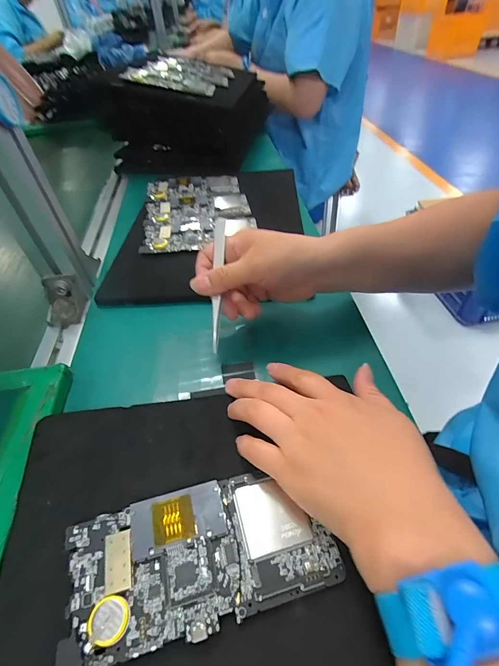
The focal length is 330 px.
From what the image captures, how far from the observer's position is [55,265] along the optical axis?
0.358 meters

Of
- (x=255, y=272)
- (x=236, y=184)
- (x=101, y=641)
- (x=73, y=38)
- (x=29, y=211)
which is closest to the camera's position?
(x=101, y=641)

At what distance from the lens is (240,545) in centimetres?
20.3

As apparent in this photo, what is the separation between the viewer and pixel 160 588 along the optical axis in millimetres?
189

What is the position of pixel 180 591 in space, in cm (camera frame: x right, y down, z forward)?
(-3.8, 14.5, 18.7)

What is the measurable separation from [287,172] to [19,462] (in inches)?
22.61

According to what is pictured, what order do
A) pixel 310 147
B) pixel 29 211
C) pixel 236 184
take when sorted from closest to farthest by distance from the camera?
pixel 29 211, pixel 236 184, pixel 310 147

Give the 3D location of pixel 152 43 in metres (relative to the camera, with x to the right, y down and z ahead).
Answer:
(-0.534, -1.586, 1.831)

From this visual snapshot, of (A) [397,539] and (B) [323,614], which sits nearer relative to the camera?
(A) [397,539]

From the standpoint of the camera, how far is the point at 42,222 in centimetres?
32.9

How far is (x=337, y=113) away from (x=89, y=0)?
215.7 cm

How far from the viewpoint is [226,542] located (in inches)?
8.02

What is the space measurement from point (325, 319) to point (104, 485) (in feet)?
0.857

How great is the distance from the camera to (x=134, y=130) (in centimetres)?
57.9

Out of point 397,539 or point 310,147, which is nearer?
point 397,539

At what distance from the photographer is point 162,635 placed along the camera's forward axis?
17.4cm

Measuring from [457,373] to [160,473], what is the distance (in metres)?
1.194

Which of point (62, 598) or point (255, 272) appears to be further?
point (255, 272)

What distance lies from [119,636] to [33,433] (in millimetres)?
146

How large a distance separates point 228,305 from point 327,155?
882 mm

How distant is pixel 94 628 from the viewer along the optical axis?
17.5 cm

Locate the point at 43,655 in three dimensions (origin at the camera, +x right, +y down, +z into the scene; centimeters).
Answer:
(-10.8, 16.9, 17.5)

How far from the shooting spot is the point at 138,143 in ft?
1.960
